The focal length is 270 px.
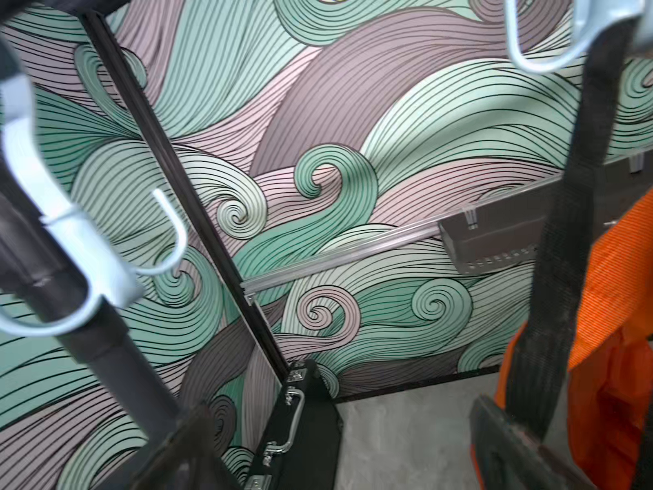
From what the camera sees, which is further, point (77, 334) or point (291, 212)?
point (291, 212)

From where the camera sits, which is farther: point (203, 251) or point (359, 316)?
point (359, 316)

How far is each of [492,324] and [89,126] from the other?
35.10 inches

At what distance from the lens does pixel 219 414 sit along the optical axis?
1.787 ft

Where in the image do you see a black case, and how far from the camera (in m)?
(304, 424), 0.502 m

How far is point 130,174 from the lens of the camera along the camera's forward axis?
51.8cm

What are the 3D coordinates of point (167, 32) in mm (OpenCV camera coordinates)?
(-293, -369, 532)

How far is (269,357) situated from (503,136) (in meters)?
0.720

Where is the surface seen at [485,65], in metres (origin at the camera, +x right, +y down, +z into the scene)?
(0.284, -0.298, 0.480)

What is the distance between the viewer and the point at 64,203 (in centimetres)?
13.3

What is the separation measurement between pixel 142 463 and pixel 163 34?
0.676m

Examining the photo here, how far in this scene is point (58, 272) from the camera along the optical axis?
130 mm

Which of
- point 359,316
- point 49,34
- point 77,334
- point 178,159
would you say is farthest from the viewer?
point 359,316

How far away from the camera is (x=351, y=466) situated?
59.0cm

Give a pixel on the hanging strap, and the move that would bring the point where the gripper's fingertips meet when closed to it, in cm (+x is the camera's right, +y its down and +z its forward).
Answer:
(563,253), offset (10.0, -4.9, 2.1)

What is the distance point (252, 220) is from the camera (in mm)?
645

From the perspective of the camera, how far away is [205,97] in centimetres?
56.5

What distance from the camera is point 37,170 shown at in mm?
129

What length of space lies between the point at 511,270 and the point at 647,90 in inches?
14.32
